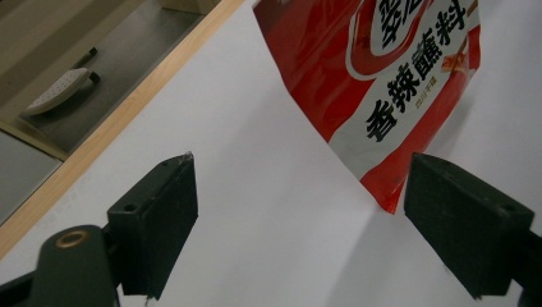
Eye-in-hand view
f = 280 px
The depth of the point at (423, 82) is 19.1 centimeters.
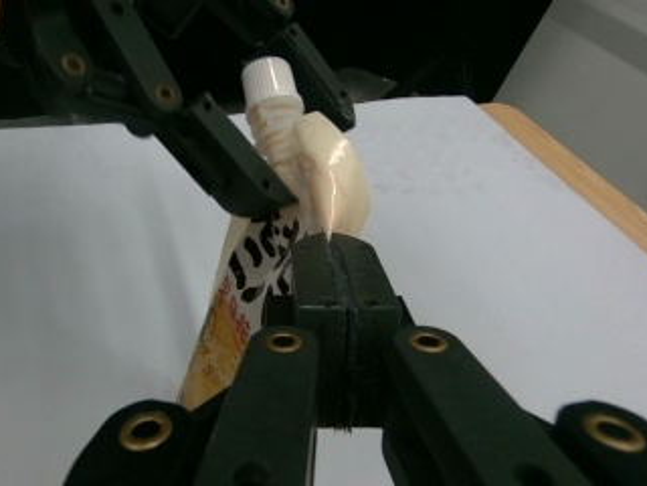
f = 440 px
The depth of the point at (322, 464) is 20.8 centimeters.
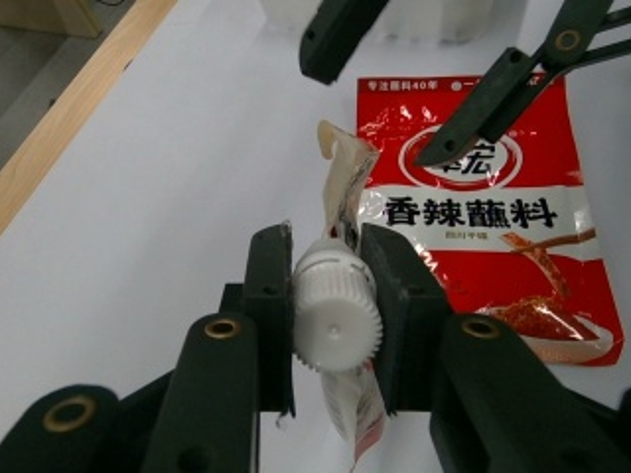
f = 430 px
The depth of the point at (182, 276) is 31.9 centimeters.
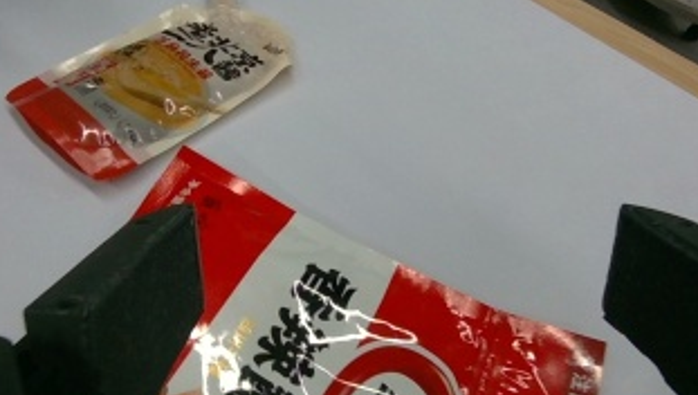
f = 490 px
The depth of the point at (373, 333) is 21.6 centimeters.
